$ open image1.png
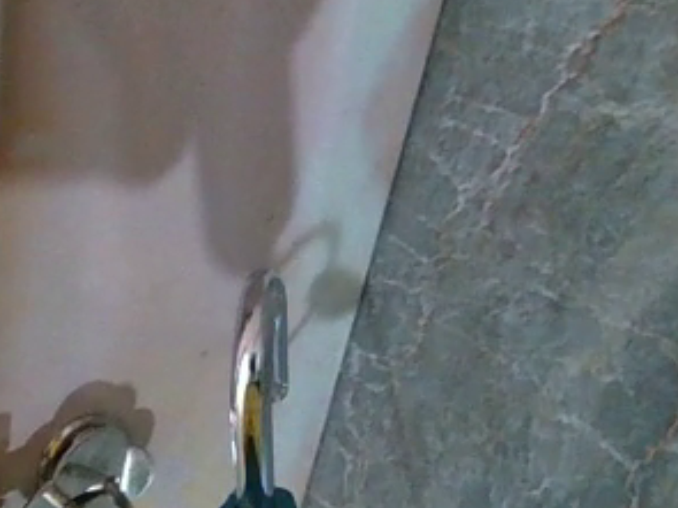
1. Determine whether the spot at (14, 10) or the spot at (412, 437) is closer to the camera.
spot at (14, 10)
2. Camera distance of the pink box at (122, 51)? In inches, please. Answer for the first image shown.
3.6
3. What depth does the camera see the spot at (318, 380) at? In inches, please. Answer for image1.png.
6.2
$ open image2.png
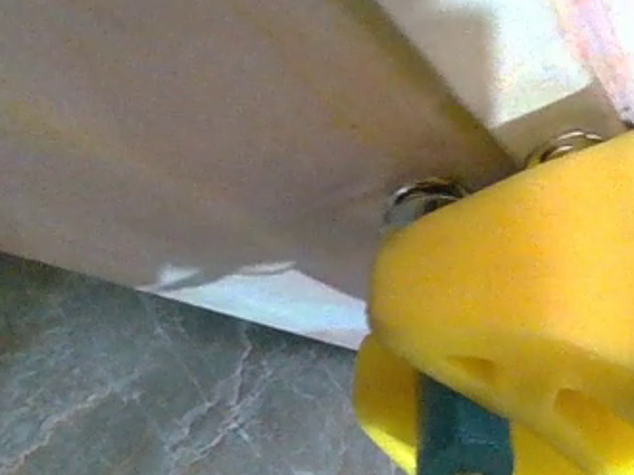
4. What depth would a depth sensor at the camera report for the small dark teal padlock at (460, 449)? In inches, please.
3.6
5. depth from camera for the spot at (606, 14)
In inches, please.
27.3
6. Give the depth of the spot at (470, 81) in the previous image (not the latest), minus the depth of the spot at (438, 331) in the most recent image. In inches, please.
1.9
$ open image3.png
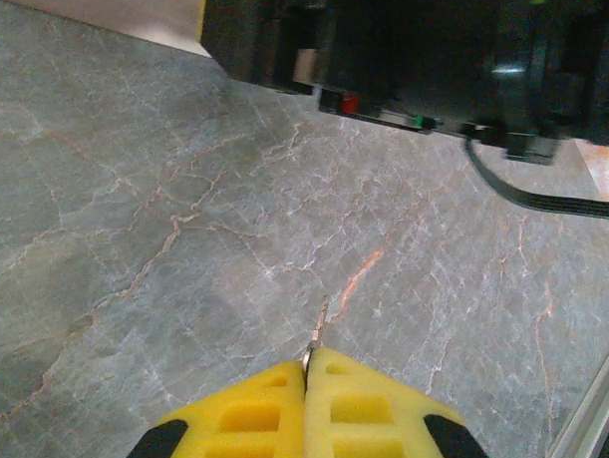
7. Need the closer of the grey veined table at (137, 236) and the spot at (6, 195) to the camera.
spot at (6, 195)
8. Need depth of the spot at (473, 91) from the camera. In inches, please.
4.0
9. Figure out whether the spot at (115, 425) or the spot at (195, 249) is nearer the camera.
spot at (115, 425)
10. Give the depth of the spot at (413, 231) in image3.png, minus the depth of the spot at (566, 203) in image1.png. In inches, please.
6.4
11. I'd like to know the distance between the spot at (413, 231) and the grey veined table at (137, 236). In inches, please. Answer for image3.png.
7.6
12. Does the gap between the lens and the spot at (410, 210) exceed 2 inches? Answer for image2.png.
yes
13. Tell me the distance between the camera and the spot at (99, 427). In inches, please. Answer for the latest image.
5.5
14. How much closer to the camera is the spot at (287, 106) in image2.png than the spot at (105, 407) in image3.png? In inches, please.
2.1
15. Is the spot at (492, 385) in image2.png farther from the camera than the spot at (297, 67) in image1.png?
no
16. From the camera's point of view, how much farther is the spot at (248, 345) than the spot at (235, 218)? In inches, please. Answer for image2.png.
2.3
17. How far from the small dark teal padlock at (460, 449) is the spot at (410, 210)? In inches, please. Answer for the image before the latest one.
1.3
